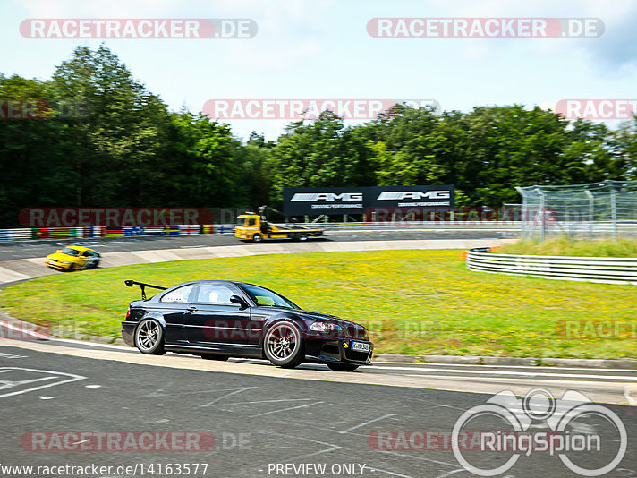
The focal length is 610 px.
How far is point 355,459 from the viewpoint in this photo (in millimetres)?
5095

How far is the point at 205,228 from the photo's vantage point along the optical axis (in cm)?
5119

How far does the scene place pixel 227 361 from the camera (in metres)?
10.7

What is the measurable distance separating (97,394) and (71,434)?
5.73 feet

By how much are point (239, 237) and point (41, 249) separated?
1298cm

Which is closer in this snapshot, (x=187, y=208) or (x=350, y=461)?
(x=350, y=461)

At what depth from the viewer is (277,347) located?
9.83m

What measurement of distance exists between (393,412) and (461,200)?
64.8m

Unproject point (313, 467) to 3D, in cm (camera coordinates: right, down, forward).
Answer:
(-4, 183, 489)

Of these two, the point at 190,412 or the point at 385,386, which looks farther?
the point at 385,386

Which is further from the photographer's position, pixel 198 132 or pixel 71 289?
pixel 198 132

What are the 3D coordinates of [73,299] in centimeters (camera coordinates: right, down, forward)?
(-795, 196, 1984)

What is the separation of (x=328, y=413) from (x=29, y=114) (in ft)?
177

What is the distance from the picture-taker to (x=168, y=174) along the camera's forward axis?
65702 mm

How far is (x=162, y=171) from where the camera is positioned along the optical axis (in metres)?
65.4

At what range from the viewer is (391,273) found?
83.3 ft

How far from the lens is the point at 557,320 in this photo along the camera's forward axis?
48.2ft

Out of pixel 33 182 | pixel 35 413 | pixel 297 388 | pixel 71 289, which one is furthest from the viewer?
pixel 33 182

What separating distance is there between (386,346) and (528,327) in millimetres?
3538

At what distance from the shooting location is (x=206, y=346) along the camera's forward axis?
34.3 ft

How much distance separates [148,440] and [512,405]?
4076mm

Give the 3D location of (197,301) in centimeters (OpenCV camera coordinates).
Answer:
(-216, 111, 1086)

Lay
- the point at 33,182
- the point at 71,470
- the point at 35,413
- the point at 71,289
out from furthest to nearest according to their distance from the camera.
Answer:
the point at 33,182 → the point at 71,289 → the point at 35,413 → the point at 71,470
